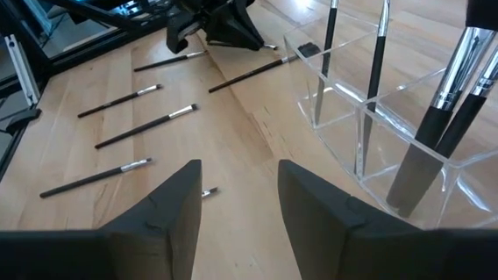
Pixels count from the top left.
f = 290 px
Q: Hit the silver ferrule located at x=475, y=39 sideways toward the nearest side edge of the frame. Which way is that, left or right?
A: right
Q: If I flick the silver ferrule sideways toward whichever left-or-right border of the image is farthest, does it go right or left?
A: left
